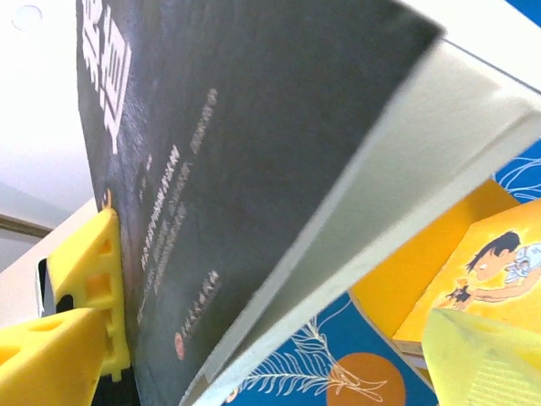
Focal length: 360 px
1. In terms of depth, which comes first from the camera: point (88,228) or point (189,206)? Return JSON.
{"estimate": "point (189,206)"}
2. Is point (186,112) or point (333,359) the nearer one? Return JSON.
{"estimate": "point (186,112)"}
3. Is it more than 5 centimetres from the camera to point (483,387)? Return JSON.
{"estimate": true}
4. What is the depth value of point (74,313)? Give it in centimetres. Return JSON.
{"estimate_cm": 8.4}
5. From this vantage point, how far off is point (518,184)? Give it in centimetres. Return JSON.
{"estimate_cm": 63.8}
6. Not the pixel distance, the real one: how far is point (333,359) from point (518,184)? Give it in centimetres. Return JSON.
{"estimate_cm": 47.3}
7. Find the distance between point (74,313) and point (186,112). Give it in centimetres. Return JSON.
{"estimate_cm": 5.5}
